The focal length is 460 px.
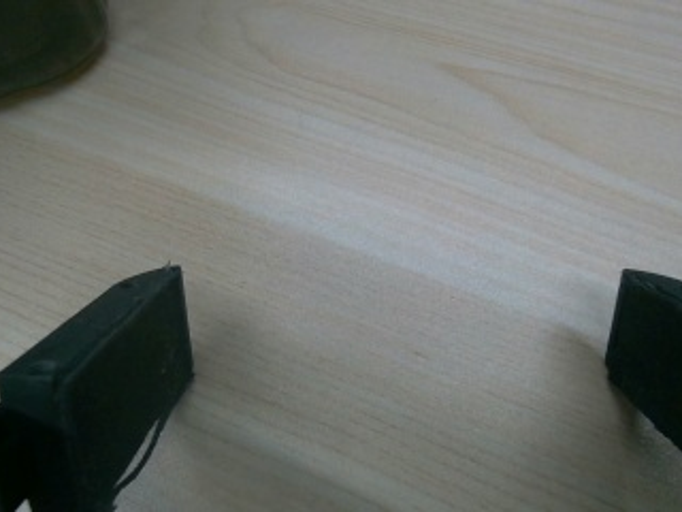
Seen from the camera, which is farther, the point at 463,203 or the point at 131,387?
the point at 463,203

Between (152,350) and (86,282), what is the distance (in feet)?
0.16

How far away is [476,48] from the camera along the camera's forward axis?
0.477 ft

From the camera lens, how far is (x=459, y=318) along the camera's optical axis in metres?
0.10

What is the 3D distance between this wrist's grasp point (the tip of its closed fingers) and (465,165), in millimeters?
39

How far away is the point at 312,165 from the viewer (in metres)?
0.12

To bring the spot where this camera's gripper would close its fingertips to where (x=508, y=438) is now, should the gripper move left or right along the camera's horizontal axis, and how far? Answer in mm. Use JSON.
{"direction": "right", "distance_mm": 21}

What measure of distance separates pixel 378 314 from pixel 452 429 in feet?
0.09

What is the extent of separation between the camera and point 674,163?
0.400ft

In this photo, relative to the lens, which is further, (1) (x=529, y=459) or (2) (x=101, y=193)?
(2) (x=101, y=193)

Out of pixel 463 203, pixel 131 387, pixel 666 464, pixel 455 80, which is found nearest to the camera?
pixel 131 387

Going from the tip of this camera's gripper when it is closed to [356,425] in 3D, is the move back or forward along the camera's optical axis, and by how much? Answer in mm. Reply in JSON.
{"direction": "back", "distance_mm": 18}

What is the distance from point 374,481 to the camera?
89 millimetres

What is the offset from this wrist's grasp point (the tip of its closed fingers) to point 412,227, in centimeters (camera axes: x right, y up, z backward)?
(0.5, 1.4, -0.3)

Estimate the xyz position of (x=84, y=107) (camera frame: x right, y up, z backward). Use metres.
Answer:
(-0.075, 0.043, -0.138)

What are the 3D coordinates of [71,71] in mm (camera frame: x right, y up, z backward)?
(-83, 57, -145)

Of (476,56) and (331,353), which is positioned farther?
(476,56)

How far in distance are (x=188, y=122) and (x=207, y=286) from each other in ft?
0.17

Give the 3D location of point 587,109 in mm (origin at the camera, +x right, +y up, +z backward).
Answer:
(72, 43, -132)

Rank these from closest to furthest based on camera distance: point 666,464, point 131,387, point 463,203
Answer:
1. point 131,387
2. point 666,464
3. point 463,203

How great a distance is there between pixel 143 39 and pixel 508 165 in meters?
0.12

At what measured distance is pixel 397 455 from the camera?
0.09 m

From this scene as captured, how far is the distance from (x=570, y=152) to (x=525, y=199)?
0.02 m

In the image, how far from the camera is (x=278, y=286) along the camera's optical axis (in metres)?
0.11

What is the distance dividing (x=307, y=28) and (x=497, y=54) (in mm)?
62

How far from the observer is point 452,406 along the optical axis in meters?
0.10

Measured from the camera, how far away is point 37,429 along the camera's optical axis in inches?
2.12
